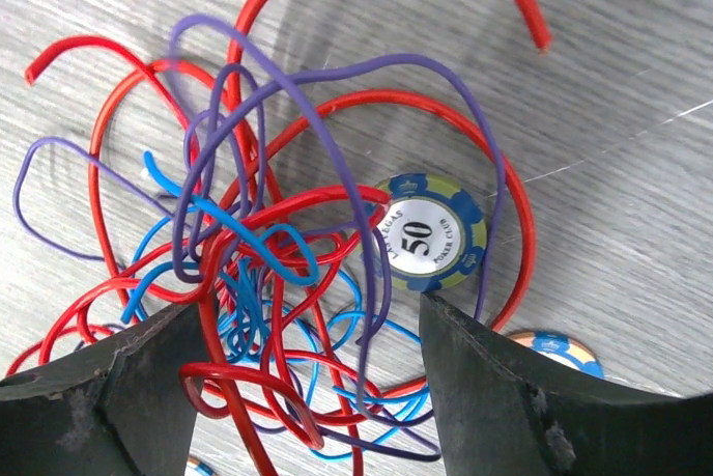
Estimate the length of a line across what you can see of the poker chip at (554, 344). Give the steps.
True size ≈ 2.7 cm
Endpoints: (527, 331), (601, 367)
Apparent size = sqrt((601 - 527)^2 + (367 - 331)^2) = 82 px
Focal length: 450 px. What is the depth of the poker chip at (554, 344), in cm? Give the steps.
Distance from the camera = focal length * true size / apparent size = 450 * 2.7 / 82 = 14.8 cm
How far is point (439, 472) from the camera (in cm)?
19.9
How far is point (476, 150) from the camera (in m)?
0.121
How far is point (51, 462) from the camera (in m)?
0.061
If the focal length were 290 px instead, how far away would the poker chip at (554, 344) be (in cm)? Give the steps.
Distance from the camera = focal length * true size / apparent size = 290 * 2.7 / 82 = 9.5 cm
